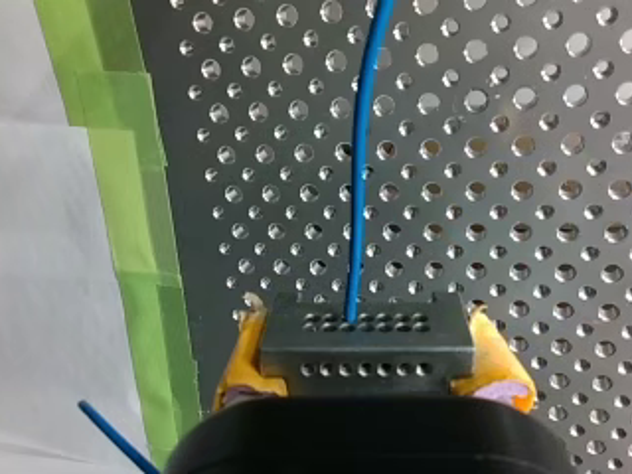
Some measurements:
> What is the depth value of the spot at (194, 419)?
37.3 centimetres.
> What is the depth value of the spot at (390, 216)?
28.4 centimetres.
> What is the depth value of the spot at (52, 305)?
37.7 centimetres.
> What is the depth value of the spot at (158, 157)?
30.8 centimetres.
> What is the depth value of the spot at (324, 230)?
29.7 centimetres.
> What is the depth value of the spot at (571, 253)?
26.6 centimetres.
